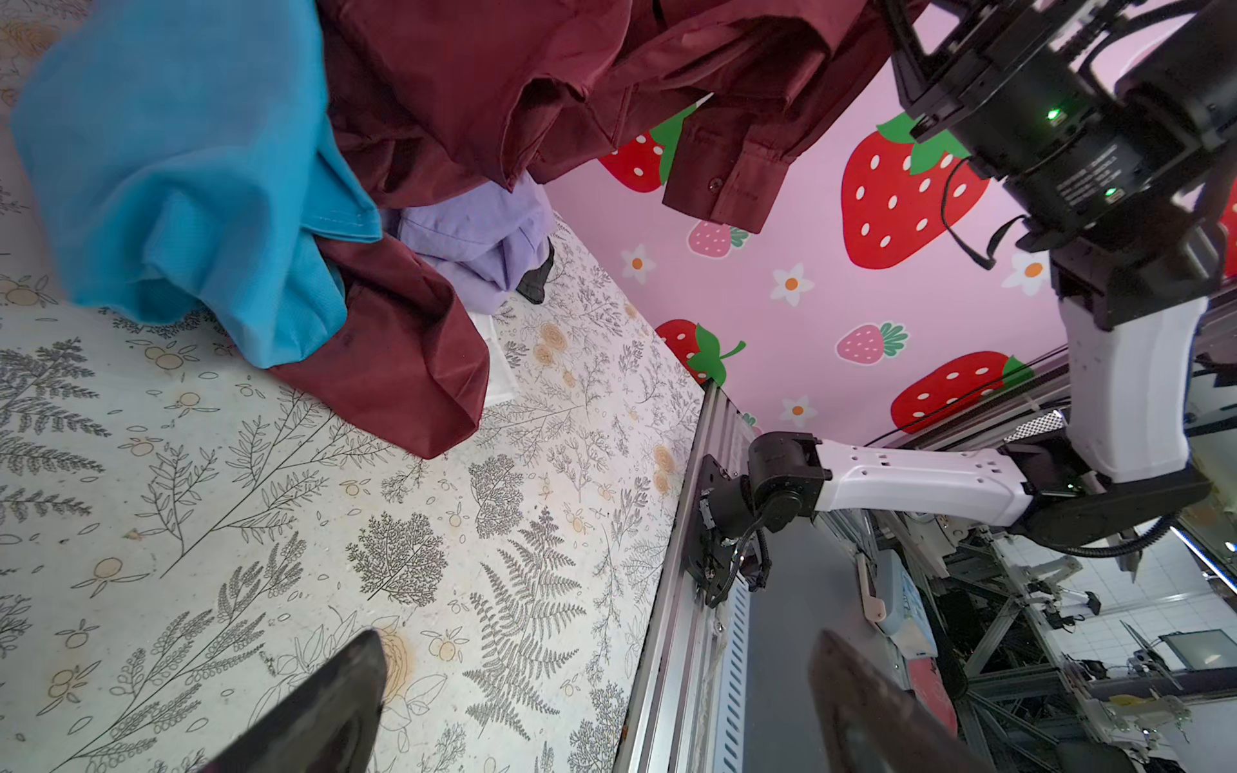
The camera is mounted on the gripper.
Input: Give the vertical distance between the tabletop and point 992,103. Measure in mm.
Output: 383 mm
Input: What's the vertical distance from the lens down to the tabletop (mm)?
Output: 290 mm
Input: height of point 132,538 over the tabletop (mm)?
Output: 0 mm
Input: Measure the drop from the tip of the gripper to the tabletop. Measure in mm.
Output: 211 mm
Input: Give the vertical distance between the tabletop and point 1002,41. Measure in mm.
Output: 400 mm
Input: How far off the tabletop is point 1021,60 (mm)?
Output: 398 mm
